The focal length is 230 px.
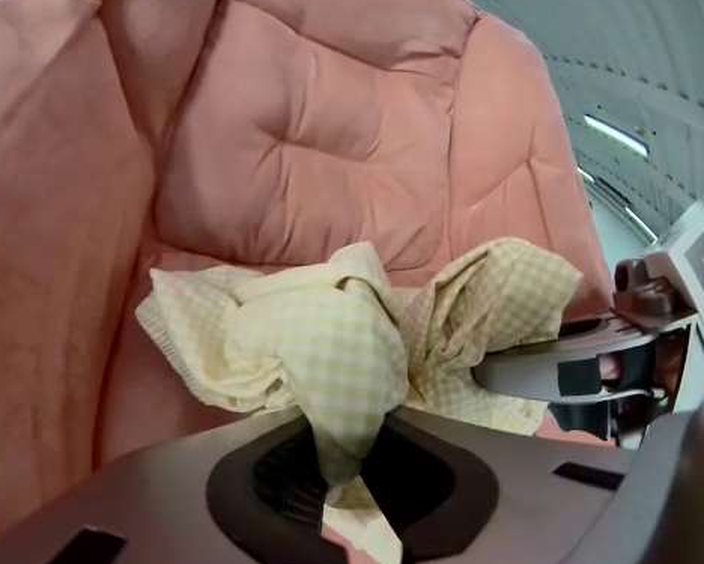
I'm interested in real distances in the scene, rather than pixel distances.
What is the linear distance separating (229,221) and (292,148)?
4.43 inches

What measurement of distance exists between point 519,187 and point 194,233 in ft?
1.318

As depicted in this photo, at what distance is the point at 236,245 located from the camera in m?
0.229

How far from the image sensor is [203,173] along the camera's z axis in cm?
18.8

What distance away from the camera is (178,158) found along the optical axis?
0.169m

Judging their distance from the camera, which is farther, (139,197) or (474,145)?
(474,145)

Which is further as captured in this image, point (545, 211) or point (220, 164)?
point (545, 211)

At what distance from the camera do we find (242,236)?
0.751ft

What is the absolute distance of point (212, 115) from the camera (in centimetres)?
17.5

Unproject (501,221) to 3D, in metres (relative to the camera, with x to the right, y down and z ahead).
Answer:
(0.206, -0.085, 0.281)

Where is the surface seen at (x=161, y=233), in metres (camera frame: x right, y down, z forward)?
(-0.179, -0.048, 0.175)

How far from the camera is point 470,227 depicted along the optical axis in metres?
0.314

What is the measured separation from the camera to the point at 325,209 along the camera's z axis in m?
0.278

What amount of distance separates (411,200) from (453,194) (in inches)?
3.00

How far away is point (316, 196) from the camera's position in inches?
10.61

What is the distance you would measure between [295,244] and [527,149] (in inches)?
13.88

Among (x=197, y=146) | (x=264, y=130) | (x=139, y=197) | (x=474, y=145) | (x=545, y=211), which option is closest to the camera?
(x=139, y=197)

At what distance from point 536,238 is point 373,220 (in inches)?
8.41

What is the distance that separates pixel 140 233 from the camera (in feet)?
0.477

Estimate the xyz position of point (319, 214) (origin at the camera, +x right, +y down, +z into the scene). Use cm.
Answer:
(-4.0, -8.4, 27.6)

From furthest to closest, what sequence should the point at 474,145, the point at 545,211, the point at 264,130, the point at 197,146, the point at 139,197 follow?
the point at 474,145
the point at 545,211
the point at 264,130
the point at 197,146
the point at 139,197

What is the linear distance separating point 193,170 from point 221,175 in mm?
28

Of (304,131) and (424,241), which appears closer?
(304,131)
